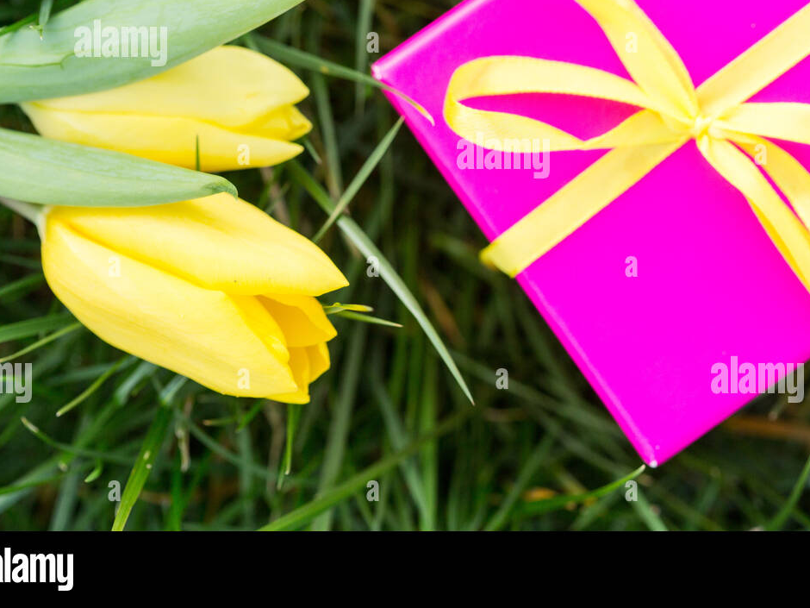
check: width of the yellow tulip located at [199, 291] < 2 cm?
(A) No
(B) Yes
A

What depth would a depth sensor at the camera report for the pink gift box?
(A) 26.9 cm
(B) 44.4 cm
A

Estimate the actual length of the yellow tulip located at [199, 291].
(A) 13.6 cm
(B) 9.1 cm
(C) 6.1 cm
C

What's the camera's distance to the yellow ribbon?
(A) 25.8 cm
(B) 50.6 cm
A

